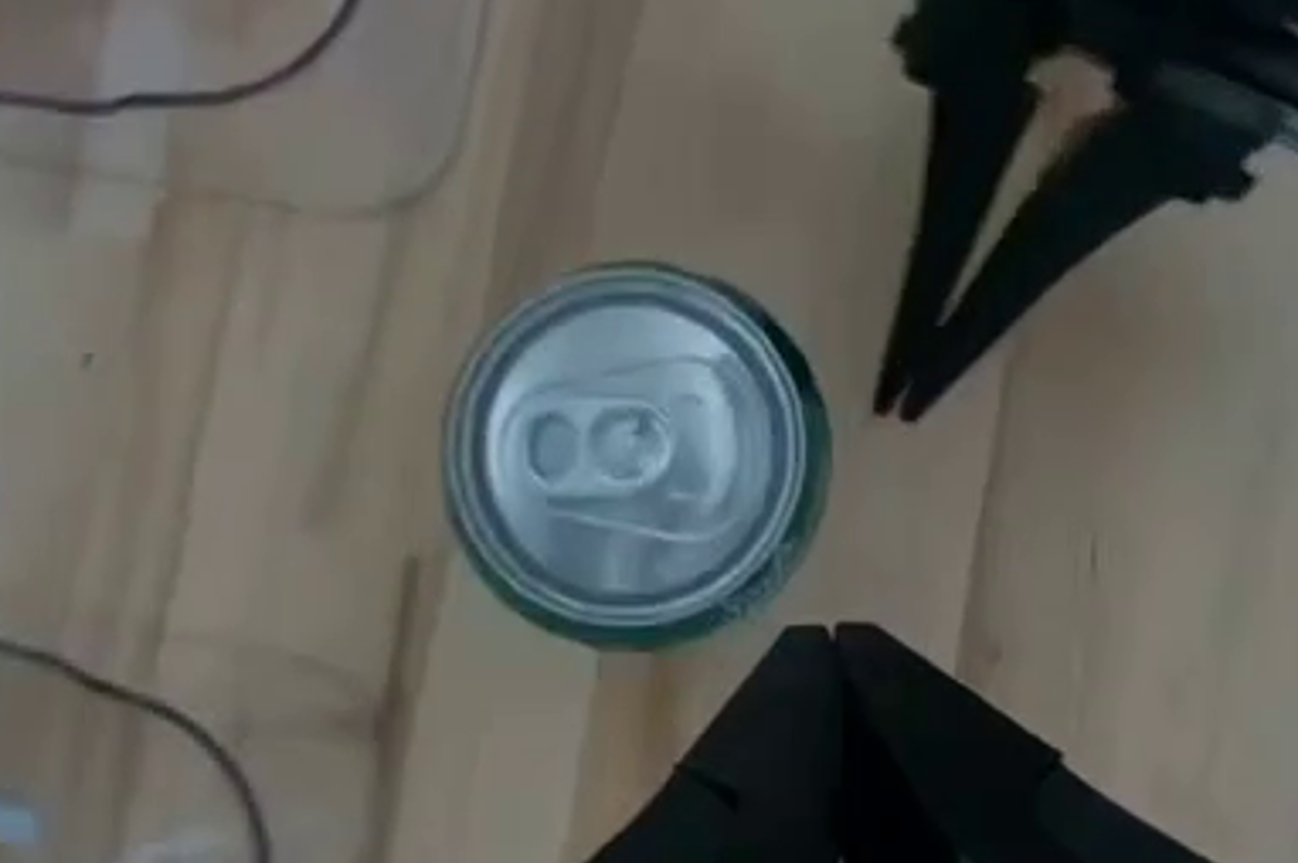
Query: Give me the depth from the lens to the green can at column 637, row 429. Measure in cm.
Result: 16.8 centimetres from the camera.
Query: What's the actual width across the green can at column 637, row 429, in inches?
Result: Something like 2.3 inches.
